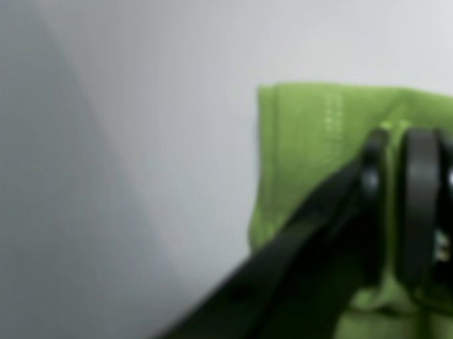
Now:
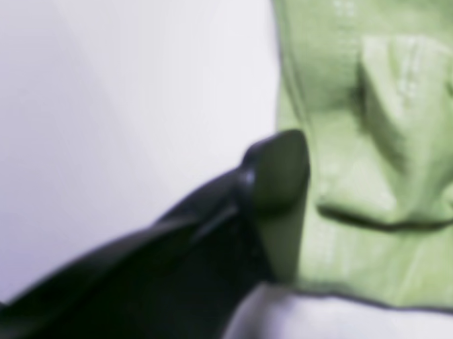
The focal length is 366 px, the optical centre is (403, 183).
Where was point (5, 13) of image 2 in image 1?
[51, 108]
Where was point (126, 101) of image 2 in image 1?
[170, 218]
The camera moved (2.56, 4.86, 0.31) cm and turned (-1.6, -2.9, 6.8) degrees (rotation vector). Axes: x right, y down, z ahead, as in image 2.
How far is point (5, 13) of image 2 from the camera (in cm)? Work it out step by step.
Match in image 1: (51, 108)
Lens distortion: too large to triangulate
Estimated depth ≈ 13.4 cm
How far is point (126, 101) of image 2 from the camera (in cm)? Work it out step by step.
Match in image 1: (170, 218)
Lens distortion: small
Corrected for the turn = (170, 218) rotated by (1.6, 2.9, -6.8) degrees = (201, 232)
Shift in y = 232 − 101 = 131 px
Pixels from centre = 232 − 183 = 49 px
Depth = (focal length × move down − pixels from centre × move ahead) ÷ shift = (366 × 4.86 − 49 × 0.31) ÷ 131 = (1778.76 − 15.19) ÷ 131 = 1763.57 ÷ 131 = 13.5 cm
